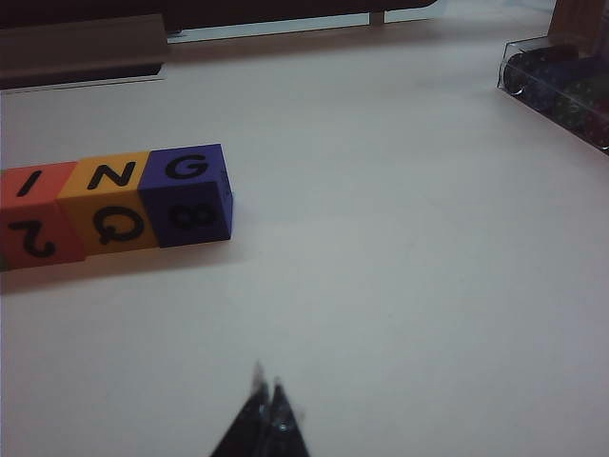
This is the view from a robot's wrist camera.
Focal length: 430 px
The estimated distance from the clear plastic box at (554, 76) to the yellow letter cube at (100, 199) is 41.5 centimetres.
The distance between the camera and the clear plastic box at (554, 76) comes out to 41.7 centimetres.
